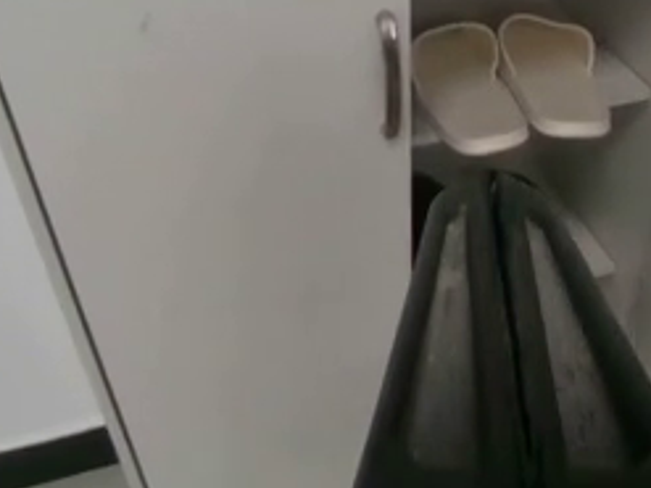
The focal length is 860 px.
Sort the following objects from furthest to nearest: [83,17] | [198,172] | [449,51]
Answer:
[449,51], [198,172], [83,17]

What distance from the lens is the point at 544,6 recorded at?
98.5cm

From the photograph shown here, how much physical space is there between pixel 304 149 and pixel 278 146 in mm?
22

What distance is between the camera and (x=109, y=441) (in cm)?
126.0

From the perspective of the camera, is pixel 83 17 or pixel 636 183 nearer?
pixel 83 17

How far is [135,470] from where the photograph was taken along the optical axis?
883mm

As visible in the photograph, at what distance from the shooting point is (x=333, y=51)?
625 mm

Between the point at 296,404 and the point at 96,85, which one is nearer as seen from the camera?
the point at 96,85

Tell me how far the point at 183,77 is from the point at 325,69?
102 millimetres

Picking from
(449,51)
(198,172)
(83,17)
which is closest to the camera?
(83,17)

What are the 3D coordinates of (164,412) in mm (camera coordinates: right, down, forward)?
(-151, 163, 849)

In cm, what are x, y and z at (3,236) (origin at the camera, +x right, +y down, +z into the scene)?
(-35.5, -0.9, 100.3)

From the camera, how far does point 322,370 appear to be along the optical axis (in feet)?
2.85

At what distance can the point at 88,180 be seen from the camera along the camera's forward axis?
25.35 inches

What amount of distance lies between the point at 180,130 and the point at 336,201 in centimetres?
15.0

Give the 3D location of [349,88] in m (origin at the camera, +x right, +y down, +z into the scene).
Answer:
(0.020, -0.117, 0.650)

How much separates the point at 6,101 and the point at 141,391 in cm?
33.3

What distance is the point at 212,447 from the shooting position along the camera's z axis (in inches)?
35.64

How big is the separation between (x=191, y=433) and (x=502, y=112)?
0.44m

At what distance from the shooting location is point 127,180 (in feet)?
2.15

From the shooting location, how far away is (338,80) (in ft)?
2.10

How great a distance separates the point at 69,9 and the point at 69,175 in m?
0.13
